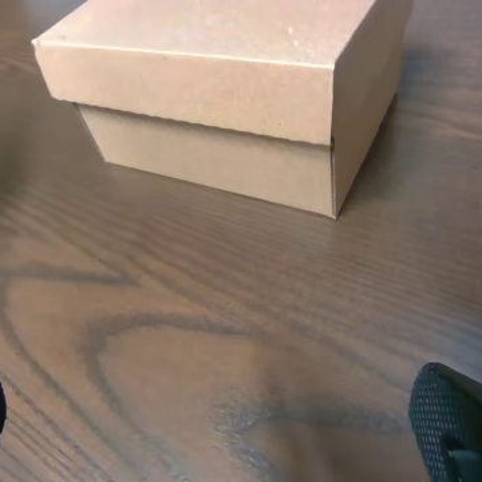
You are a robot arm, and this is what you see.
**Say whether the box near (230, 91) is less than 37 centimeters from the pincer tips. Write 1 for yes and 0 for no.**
1

